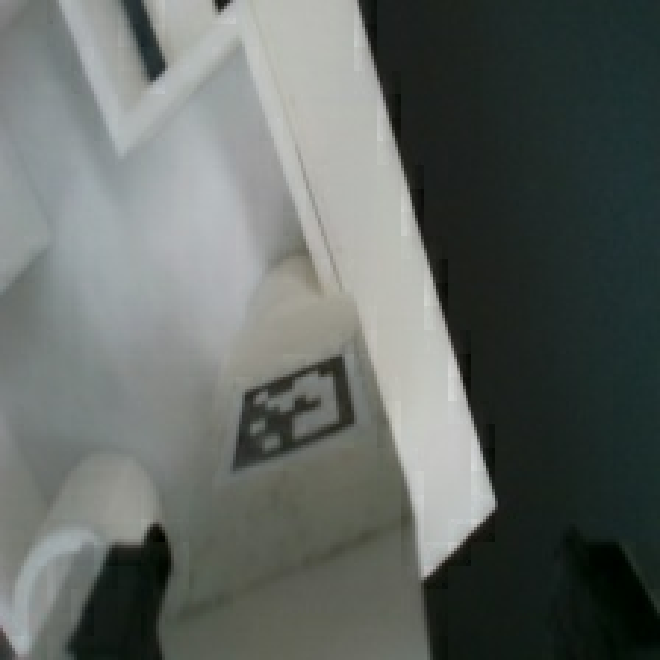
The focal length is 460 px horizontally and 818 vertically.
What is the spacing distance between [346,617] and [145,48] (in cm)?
10.5

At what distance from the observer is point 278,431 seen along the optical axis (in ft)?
0.25

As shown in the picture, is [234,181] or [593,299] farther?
[593,299]

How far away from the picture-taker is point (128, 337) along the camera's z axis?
13.5 centimetres

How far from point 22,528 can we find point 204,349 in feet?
0.18

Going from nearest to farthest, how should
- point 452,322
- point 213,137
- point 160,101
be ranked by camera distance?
point 160,101
point 213,137
point 452,322

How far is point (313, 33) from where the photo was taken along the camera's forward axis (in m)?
0.10

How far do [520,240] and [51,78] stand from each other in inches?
5.35

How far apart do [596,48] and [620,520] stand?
9.5cm

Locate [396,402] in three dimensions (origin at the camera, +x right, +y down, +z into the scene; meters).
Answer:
(0.016, 0.011, 0.119)

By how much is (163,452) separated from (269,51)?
7.8 centimetres

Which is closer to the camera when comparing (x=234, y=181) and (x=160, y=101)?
(x=160, y=101)

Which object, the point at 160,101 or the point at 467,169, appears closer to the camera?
the point at 160,101

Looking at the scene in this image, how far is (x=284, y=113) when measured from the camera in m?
0.10

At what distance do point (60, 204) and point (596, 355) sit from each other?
16.6 centimetres

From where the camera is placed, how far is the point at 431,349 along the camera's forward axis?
11.8 cm

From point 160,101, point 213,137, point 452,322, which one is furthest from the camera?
point 452,322

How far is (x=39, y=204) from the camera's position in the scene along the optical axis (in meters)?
0.13

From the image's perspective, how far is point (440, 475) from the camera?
0.12m

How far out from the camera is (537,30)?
13.5 cm

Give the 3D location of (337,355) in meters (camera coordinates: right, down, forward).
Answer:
(0.000, 0.003, 0.090)

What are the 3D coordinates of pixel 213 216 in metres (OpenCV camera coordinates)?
(-0.034, -0.017, 0.132)

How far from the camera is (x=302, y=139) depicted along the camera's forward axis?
0.11 m
